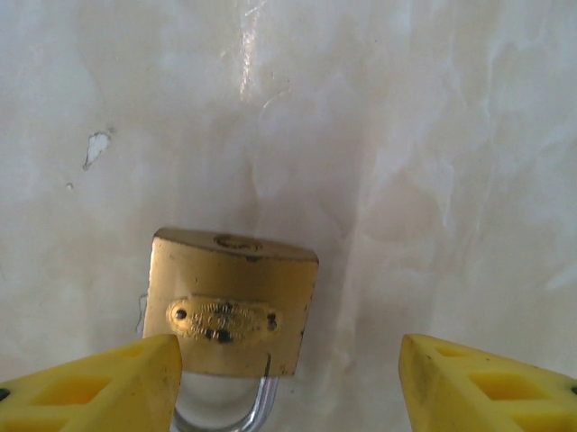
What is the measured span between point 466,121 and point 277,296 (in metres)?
0.082

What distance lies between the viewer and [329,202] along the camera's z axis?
0.374 feet

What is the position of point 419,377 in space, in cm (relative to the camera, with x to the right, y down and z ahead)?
(3.1, 3.7, 8.2)

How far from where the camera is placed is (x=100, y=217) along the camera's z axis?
107 mm

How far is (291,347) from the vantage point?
0.352 feet

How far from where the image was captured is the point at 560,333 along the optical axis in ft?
0.445

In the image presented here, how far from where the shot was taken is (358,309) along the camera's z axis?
12.4cm

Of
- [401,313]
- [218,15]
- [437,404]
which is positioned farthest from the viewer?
[401,313]

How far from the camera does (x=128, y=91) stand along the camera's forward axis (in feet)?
0.330

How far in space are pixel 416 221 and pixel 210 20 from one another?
8.8cm

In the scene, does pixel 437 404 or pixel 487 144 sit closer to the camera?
pixel 437 404

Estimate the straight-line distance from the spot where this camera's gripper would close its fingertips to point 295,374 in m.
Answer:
0.039

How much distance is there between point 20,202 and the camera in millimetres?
104

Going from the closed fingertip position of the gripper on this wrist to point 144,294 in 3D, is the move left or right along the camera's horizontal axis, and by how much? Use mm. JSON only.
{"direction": "left", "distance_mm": 47}

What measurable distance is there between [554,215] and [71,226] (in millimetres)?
161

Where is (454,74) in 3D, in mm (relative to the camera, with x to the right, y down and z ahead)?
(52, -45, 109)

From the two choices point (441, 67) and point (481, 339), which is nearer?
point (441, 67)

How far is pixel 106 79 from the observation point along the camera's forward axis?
9.9cm

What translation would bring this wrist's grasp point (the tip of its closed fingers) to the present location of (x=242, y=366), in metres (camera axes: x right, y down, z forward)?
(-0.014, 0.008, 0.011)

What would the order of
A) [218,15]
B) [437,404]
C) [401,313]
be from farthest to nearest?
[401,313] → [218,15] → [437,404]

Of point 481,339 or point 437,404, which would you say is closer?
point 437,404

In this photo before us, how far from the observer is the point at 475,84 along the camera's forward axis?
0.363ft

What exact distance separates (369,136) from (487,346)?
0.092m

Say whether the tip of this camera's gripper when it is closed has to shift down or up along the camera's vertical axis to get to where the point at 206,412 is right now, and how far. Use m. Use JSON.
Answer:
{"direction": "down", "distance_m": 0.034}

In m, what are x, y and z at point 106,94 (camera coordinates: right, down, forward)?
(-0.052, -0.036, 0.100)

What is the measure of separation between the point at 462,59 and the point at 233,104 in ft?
0.236
